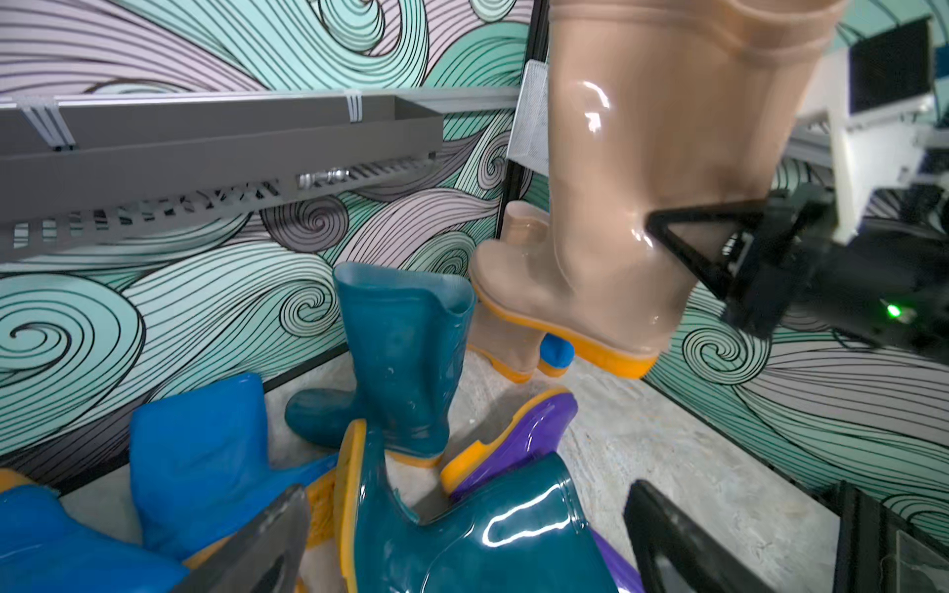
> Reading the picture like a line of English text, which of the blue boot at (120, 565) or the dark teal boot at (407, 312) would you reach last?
the dark teal boot
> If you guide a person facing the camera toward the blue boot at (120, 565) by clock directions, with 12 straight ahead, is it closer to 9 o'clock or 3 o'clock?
3 o'clock
